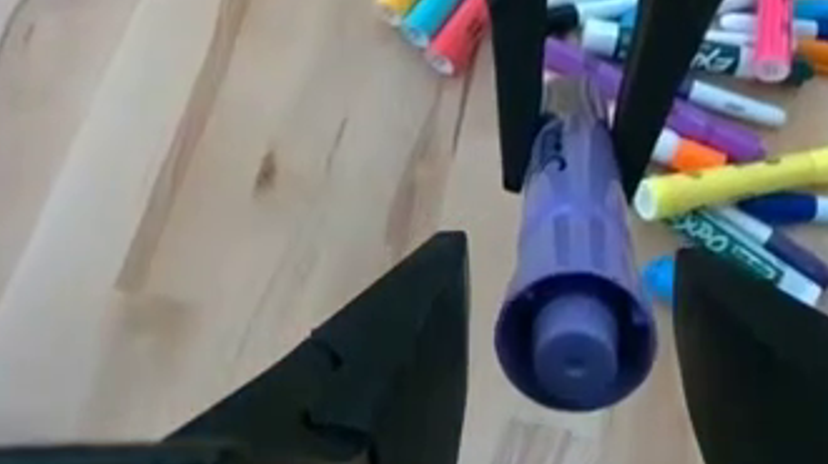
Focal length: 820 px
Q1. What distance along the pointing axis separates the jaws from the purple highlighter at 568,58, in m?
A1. 0.299

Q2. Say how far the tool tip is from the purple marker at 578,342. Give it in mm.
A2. 19

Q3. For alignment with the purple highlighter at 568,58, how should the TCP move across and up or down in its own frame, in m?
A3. right by 0.023 / down by 0.046

